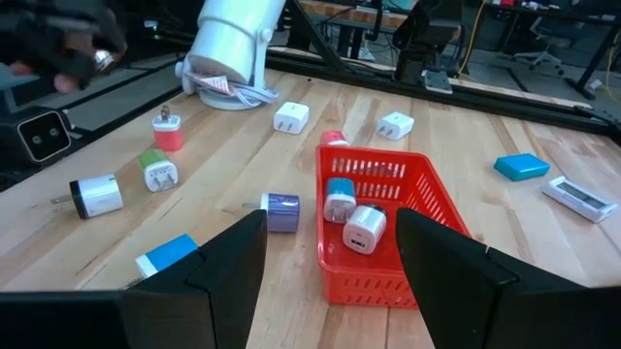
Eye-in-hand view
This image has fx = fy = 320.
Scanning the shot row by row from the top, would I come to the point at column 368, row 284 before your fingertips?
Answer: No
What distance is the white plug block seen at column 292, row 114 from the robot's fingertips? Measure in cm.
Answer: 34.4 cm
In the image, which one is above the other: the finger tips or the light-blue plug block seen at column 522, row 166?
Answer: The light-blue plug block seen at column 522, row 166
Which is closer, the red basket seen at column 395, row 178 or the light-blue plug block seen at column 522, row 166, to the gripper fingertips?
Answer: The red basket
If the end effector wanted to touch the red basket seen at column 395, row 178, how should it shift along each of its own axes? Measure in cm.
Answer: Right: 7.9 cm, down: 6.7 cm, forward: 21.0 cm
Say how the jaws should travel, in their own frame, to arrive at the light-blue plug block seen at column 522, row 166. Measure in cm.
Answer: Right: 26.6 cm, down: 8.1 cm, forward: 28.8 cm
